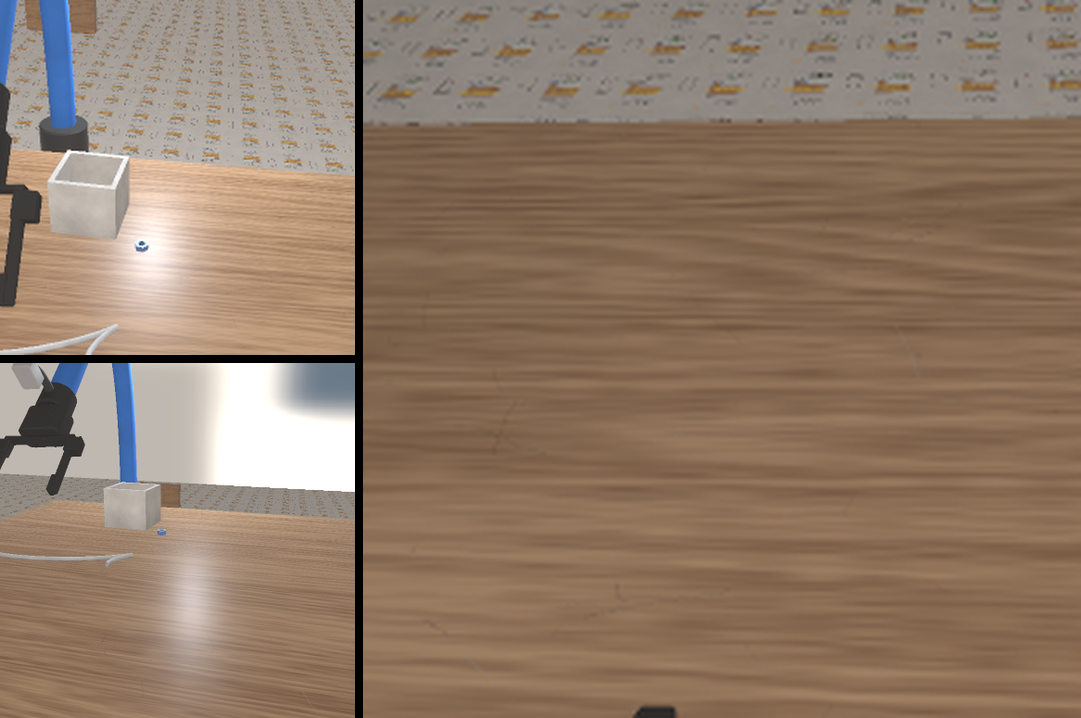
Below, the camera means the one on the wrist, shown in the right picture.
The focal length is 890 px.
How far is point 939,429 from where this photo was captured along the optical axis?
0.339 m

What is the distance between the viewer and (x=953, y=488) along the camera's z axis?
319mm

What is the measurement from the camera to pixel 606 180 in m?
0.508

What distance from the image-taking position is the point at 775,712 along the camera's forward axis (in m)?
0.284

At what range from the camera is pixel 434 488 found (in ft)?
1.252
